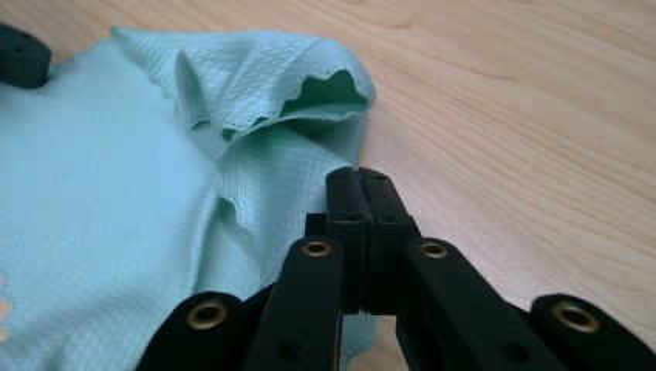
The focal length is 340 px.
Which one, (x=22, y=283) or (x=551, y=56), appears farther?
(x=551, y=56)

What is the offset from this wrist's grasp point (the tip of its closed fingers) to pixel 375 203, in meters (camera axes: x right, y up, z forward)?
(0.004, 0.002, -0.023)

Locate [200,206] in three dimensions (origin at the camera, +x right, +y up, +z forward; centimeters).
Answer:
(-5.6, -0.9, 14.9)

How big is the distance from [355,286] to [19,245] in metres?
0.153

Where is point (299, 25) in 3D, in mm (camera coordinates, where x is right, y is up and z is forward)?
(-16, 93, 196)

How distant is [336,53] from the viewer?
135 millimetres

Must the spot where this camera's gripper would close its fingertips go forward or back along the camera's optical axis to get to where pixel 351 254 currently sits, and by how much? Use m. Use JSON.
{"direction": "back", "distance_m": 0.032}

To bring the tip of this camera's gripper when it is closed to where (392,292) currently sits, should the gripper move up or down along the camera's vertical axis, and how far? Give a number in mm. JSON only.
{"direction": "down", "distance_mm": 19}

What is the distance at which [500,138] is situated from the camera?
16.1cm

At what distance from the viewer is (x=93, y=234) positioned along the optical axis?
0.476 feet

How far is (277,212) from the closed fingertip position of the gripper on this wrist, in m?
0.028

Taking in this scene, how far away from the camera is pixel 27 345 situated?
0.125m

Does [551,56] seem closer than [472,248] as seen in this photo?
No

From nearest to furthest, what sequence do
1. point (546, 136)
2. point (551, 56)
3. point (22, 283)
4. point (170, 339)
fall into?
point (170, 339), point (22, 283), point (546, 136), point (551, 56)

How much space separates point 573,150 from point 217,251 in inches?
6.64

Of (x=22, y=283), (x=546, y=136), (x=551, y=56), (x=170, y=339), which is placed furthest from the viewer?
(x=551, y=56)

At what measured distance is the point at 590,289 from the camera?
0.132m

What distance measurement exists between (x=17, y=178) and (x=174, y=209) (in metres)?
0.080

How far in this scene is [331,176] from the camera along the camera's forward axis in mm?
105

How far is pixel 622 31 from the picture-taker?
0.621ft

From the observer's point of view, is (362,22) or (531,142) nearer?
(531,142)

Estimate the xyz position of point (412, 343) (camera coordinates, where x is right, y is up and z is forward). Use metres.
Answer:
(0.018, -0.034, 0.071)

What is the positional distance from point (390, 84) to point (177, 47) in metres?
0.115

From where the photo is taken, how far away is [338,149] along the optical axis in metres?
0.149

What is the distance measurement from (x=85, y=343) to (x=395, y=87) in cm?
17.0

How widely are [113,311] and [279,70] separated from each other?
0.378 feet

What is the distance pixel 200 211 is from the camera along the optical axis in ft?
0.485
